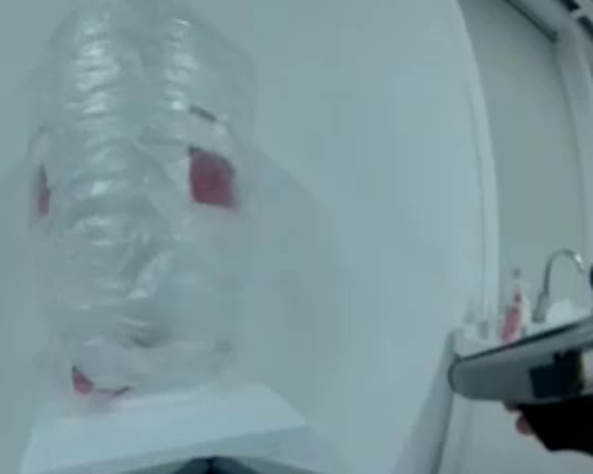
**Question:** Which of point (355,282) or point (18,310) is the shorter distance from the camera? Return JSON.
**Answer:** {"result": "point (18,310)"}

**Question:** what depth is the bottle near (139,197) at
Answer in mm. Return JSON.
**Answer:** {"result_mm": 340}

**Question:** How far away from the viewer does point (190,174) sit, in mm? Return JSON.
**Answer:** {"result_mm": 381}

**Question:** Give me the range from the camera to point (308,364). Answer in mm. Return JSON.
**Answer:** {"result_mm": 726}

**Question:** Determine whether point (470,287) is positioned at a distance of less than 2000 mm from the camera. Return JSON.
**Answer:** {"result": true}

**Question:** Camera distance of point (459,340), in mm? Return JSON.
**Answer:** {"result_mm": 985}

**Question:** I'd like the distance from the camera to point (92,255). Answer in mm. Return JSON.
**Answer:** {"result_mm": 310}

